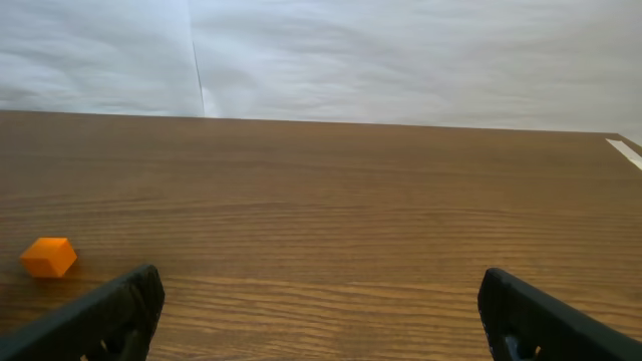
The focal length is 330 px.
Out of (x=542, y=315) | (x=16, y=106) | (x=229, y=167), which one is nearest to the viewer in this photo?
(x=542, y=315)

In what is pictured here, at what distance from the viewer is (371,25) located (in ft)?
1.737

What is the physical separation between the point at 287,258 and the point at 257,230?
56 millimetres

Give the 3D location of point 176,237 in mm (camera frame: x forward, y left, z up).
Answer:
(352, 157, -57)

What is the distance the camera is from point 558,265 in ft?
1.109

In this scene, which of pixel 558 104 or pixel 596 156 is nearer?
pixel 596 156

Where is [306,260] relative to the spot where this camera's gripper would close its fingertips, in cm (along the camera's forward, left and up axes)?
(23.5, 1.6, -4.8)

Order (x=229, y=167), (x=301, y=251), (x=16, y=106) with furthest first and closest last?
(x=16, y=106) > (x=229, y=167) > (x=301, y=251)

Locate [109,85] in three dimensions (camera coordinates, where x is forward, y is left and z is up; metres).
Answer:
(0.599, 0.390, 0.182)

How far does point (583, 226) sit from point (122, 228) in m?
0.540

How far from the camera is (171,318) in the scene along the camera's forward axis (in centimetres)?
27.1

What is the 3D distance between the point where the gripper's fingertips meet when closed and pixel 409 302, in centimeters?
22.6

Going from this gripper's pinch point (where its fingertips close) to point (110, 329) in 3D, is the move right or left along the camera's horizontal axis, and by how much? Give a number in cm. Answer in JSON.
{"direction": "left", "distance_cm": 5.0}

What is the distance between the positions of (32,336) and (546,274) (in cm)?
39.4

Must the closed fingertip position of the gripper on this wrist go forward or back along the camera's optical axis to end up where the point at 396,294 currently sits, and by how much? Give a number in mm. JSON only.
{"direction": "forward", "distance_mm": 203}

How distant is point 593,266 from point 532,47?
0.378m

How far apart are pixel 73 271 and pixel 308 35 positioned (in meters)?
0.456

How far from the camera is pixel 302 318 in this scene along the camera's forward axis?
277 millimetres

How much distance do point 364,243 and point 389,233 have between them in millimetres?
35

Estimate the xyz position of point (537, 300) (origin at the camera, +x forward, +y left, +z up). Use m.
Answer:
(0.075, -0.050, -0.027)

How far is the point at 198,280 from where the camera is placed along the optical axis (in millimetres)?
306

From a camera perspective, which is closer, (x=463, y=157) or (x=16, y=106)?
(x=463, y=157)

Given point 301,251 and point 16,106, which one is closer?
point 301,251

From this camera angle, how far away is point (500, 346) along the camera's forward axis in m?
0.087

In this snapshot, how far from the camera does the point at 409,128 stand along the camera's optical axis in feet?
2.003

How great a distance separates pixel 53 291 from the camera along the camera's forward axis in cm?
29.0

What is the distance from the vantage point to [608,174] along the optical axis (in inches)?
19.59
